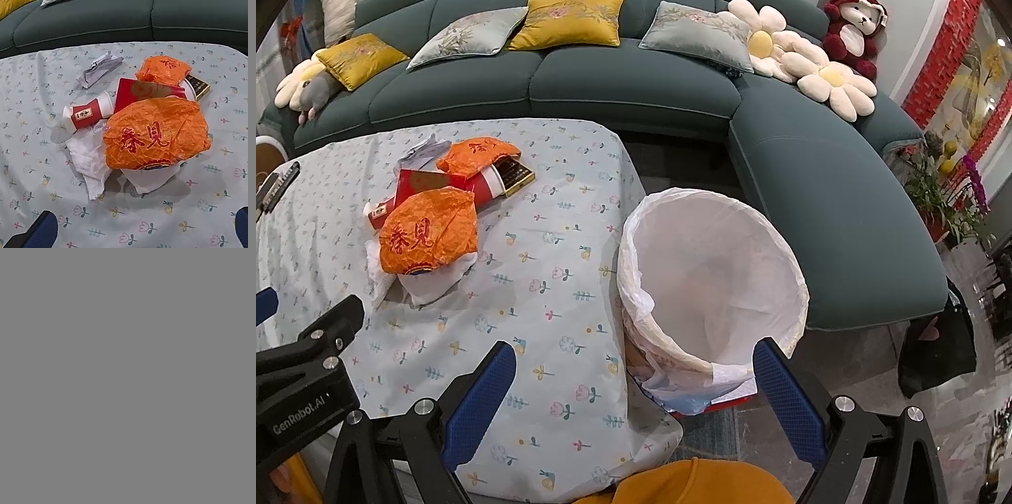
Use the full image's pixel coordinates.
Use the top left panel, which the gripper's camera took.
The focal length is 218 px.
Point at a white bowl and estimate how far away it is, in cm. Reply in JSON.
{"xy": [155, 178], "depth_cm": 29.7}
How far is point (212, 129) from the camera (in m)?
0.350
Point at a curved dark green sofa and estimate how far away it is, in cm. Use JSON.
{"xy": [214, 20], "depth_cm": 76.1}
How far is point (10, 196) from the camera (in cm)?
30.8
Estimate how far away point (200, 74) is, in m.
0.428
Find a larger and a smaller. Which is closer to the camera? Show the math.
Larger: pixel (156, 137), depth ≈ 27.0 cm
Smaller: pixel (164, 70), depth ≈ 33.7 cm
Compare the depths: 27.0 < 33.7
Answer: larger
